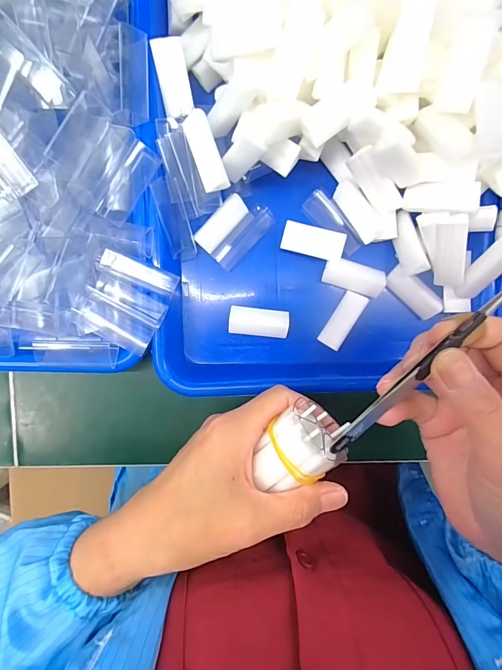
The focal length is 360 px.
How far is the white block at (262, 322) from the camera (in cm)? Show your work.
Edge pixels: (228, 319), (289, 325)
Physical span ≈ 4.8 cm
Span in the image = √((289 - 228)² + (325 - 319)²) = 61 px
Depth = focal length × physical span / span in the image = 360 × 4.8 / 61 = 28.3 cm
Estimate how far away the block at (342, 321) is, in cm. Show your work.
Edge pixels: (359, 294), (326, 346)
Physical span ≈ 4.7 cm
Span in the image = √((359 - 326)² + (346 - 294)²) = 62 px
Depth = focal length × physical span / span in the image = 360 × 4.7 / 62 = 27.3 cm
